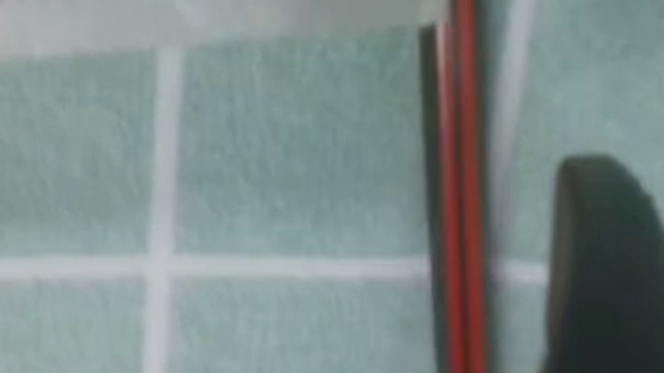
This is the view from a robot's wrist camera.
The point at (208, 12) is 25 millimetres above the table.
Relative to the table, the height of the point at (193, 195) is 0 millimetres.
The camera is 129 millimetres above the table.
